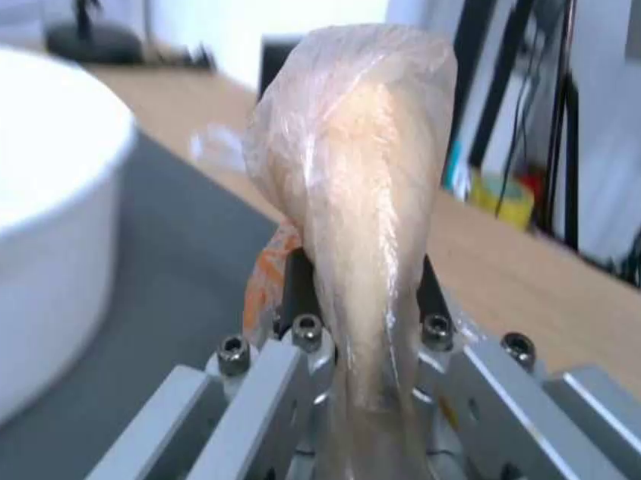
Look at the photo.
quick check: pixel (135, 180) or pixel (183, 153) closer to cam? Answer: pixel (135, 180)
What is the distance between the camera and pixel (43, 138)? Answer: 278 mm
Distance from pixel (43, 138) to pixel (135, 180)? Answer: 101 mm
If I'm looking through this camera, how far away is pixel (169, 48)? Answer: 748 mm
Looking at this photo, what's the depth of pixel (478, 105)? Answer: 1080 mm
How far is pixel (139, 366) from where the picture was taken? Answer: 231 mm
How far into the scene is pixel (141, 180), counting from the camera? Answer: 377 mm
